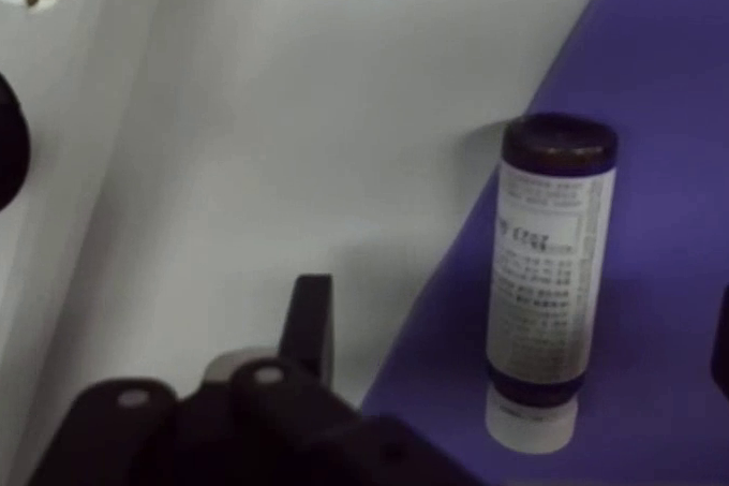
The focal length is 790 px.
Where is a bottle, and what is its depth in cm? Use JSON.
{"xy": [548, 273], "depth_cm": 16.7}
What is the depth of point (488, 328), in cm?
18.6
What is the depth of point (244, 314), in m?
0.205
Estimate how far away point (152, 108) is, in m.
0.183
